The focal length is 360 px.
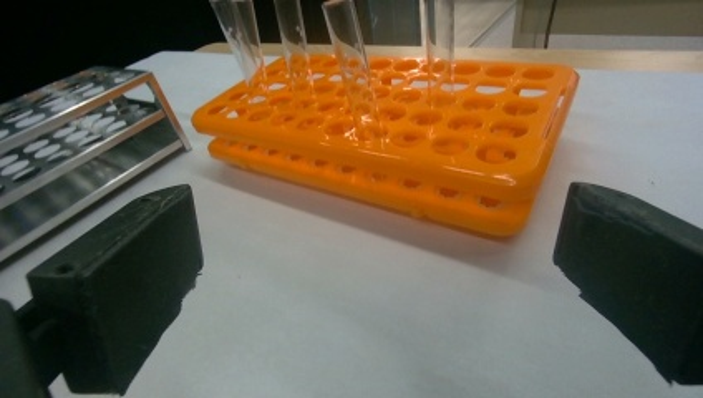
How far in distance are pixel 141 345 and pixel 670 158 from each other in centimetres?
28.0

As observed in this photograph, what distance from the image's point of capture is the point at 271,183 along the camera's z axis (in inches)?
10.59

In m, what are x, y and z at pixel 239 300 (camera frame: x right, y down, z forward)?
(-0.059, 0.054, 0.189)

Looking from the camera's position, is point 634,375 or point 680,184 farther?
point 680,184

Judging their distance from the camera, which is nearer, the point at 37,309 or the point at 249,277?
the point at 37,309

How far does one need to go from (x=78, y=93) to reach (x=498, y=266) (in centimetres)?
32.0

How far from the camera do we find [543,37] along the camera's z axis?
4.291 ft

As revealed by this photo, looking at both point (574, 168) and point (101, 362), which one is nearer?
point (101, 362)

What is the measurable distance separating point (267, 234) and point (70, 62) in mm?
793

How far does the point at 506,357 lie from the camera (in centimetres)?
14.4

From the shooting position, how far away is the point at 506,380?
0.137 meters

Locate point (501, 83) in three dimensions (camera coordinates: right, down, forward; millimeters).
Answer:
(94, -72, 224)

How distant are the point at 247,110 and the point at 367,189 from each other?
0.381 ft

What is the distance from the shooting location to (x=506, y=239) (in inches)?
7.46

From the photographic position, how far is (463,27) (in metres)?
2.537

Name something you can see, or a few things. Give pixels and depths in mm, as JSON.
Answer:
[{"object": "metal rack", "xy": [75, 141], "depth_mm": 267}, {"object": "orange rack", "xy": [431, 131], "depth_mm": 191}, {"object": "white counter", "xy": [349, 330], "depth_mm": 165}]

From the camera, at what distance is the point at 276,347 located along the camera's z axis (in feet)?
0.542

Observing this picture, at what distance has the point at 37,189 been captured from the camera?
10.28 inches
